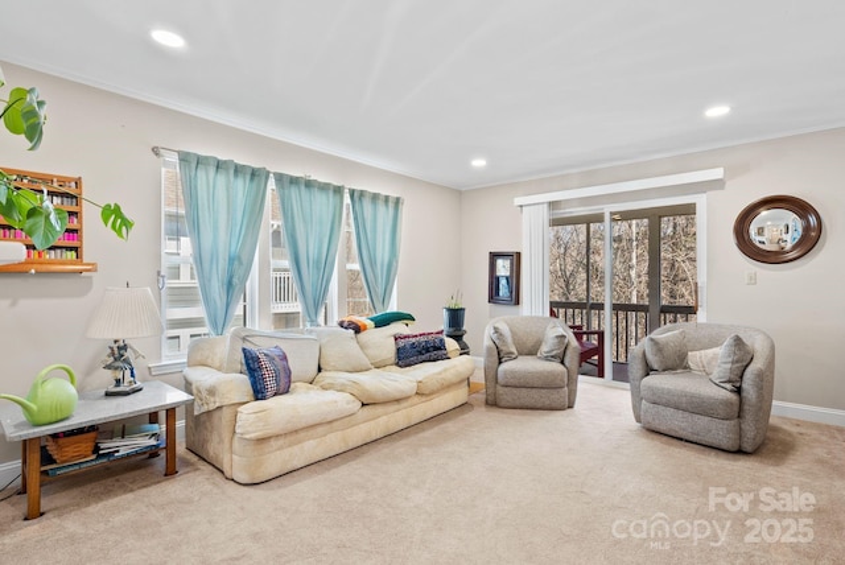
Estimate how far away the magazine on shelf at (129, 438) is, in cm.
270.1
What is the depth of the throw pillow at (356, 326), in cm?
404.7
